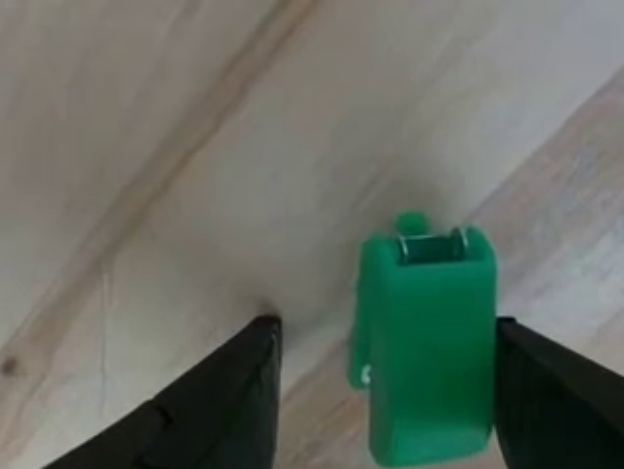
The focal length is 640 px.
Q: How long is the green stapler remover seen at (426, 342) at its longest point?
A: 0.038 m
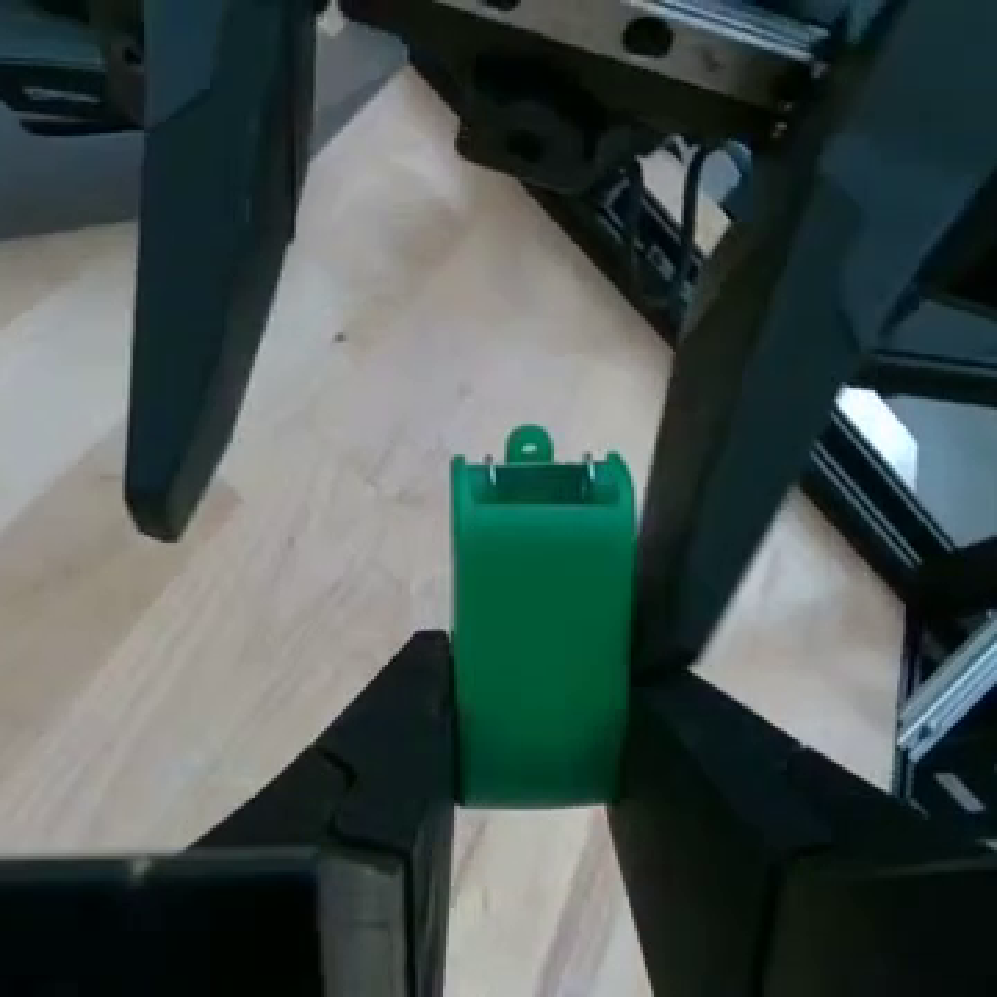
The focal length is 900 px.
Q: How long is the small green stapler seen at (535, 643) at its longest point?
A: 0.039 m
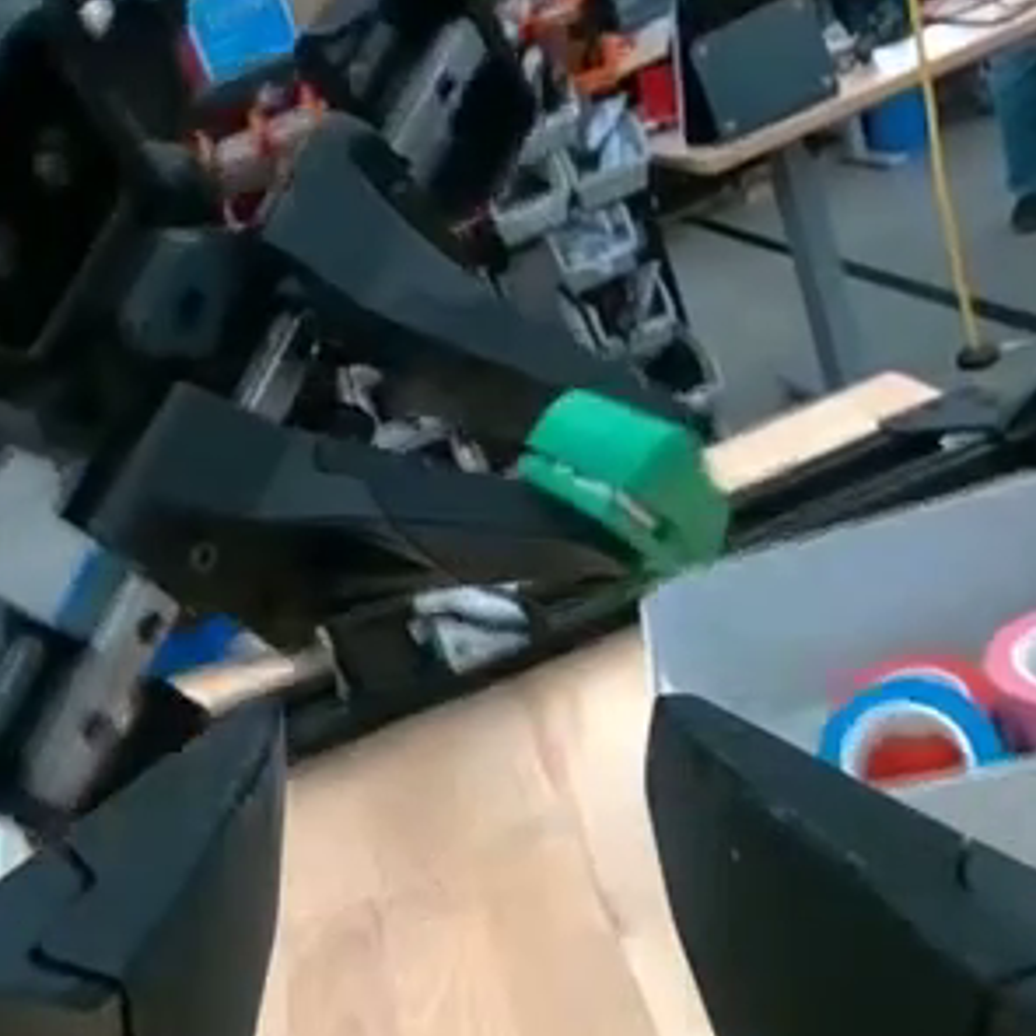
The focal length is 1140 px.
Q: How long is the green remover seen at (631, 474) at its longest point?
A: 0.032 m
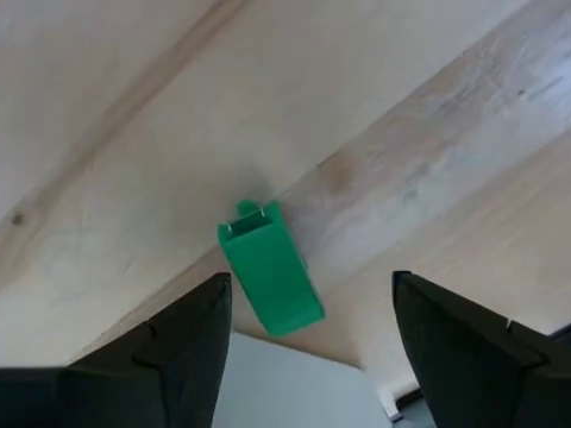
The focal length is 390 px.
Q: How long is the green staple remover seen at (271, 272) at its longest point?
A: 0.042 m
